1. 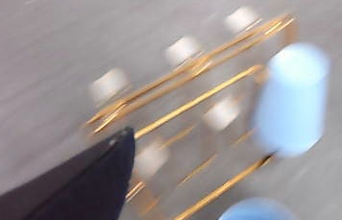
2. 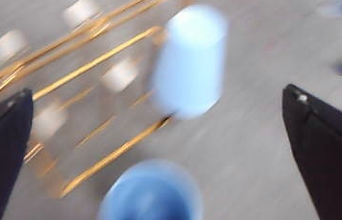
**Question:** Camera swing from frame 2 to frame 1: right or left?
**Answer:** Left.

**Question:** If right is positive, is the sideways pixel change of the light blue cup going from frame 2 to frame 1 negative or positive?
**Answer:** Positive.

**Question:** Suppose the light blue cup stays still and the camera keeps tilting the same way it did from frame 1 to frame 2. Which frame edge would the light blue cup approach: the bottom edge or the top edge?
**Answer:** The top edge.

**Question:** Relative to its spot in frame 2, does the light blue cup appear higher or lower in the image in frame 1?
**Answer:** Lower.

